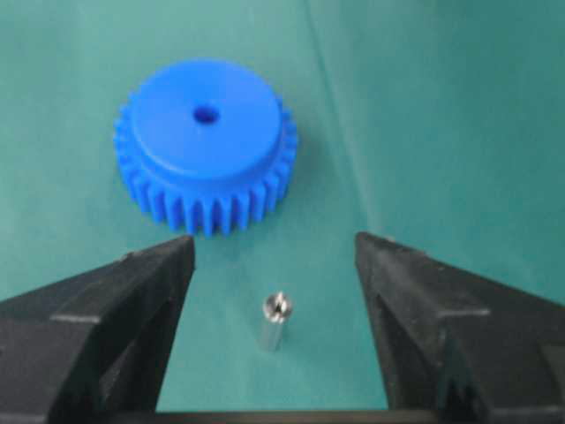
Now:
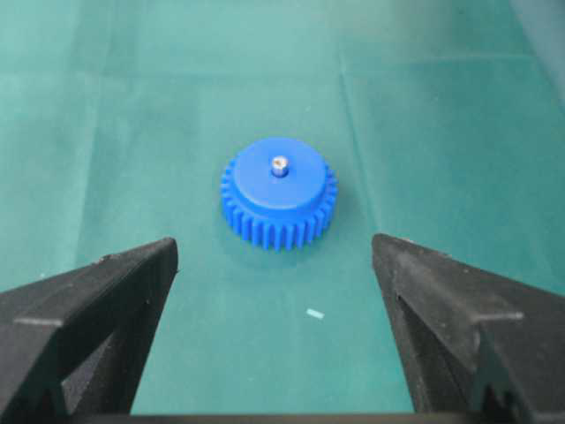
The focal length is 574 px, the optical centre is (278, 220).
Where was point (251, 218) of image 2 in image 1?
[162, 192]
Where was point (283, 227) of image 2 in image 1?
[216, 203]
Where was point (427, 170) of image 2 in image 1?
[425, 104]
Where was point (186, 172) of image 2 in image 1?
[66, 117]
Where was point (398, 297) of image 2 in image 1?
on the gripper
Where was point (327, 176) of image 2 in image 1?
[283, 119]
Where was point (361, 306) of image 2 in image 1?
[341, 322]
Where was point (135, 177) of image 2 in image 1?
out of view
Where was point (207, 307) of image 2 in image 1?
hidden
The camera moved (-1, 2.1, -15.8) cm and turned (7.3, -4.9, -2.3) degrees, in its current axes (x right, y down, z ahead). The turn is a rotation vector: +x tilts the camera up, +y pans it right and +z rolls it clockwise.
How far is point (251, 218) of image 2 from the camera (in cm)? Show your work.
In image 1: (162, 192)
Lens distortion: small
Corrected for the turn = (162, 192) rotated by (-7.3, 4.9, 2.3) degrees = (212, 262)
Parallax in y = 262 - 218 = 44 px
Pixels from centre = 262 - 220 = 42 px
Depth = (focal length * move down - pixels from centre * move ahead) / parallax = (574 * 2.1 - 42 * (-15.8)) / 44 = (1205.4 - (-663.6)) / 44 = 1869 / 44 = 42.5 cm
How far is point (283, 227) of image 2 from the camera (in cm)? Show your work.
In image 1: (216, 203)
Lens distortion: small
Corrected for the turn = (216, 203) rotated by (-7.3, 4.9, 2.3) degrees = (264, 275)
Parallax in y = 275 - 227 = 48 px
Pixels from centre = 275 - 220 = 55 px
Depth = (focal length * move down - pixels from centre * move ahead) / parallax = (574 * 2.1 - 55 * (-15.8)) / 48 = (1205.4 - (-869)) / 48 = 2074.4 / 48 = 43.2 cm
